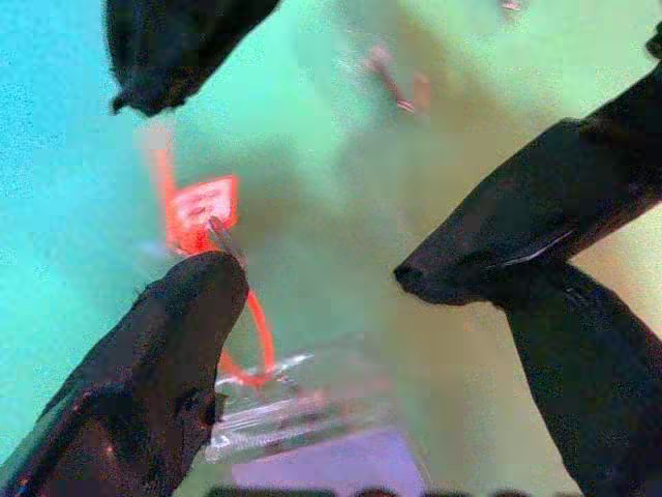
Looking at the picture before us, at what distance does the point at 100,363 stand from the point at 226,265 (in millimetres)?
37

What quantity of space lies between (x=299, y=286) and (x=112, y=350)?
93 millimetres

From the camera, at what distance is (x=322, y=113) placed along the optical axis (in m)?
0.163

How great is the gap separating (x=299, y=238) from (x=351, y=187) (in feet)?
0.099

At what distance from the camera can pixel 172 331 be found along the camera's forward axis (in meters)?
0.068

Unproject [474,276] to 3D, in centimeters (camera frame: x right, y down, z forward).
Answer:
(3.3, 0.7, 9.9)

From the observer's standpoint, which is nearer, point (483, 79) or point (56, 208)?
point (56, 208)

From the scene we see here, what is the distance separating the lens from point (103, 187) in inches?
5.27

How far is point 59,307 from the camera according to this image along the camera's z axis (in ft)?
0.425

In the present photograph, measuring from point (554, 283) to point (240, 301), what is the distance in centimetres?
6.9

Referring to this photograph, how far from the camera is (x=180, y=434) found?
69 mm

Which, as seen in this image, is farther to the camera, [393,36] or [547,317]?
[393,36]

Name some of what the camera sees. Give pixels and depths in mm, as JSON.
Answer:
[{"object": "small pinkish hook", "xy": [392, 83], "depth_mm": 174}, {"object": "keys", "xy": [202, 211], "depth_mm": 140}]

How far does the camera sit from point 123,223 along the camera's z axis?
13.5 cm

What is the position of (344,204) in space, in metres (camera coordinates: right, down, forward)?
(0.004, -0.017, 0.166)

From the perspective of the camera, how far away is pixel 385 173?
0.568ft

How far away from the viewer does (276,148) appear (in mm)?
155

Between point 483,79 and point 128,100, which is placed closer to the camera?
point 128,100
